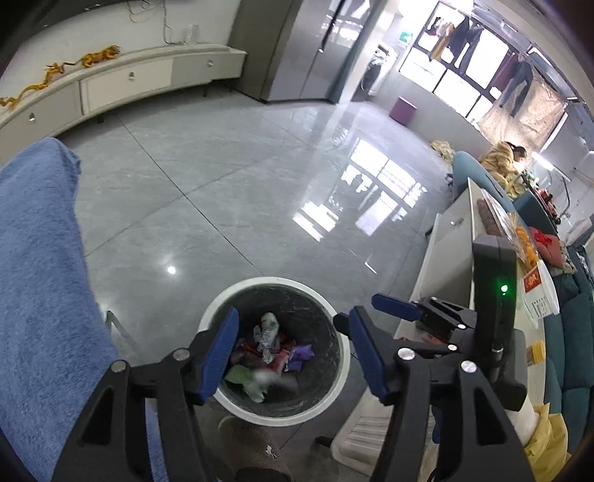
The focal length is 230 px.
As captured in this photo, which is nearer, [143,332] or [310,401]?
[310,401]

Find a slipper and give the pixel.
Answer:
(252, 441)

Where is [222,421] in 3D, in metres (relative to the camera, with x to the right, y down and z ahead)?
(-0.172, 0.416, 0.419)

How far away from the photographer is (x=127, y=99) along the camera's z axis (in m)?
0.853

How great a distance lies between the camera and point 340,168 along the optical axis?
122.3cm

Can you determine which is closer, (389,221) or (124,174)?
(124,174)

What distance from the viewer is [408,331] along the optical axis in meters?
0.599

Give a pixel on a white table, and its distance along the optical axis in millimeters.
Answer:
(446, 241), 747 millimeters

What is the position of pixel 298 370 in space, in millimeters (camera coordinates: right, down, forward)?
(10, 261, 442)

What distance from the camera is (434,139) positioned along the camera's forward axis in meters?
2.650

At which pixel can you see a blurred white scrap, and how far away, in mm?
[267, 378], 428 mm

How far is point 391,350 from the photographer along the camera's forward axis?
0.257ft

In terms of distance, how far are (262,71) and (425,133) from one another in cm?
266.6

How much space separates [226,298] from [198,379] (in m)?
0.295

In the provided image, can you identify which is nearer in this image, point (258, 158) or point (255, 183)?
point (255, 183)

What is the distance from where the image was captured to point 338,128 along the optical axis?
5.262 ft

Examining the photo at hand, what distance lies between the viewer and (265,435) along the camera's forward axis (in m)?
0.398

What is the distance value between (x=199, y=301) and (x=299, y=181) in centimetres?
69.4

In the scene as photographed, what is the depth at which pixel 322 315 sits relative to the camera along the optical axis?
1.333 feet

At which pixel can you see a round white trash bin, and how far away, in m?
[274, 284], 0.393 m

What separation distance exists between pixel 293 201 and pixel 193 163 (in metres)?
0.472
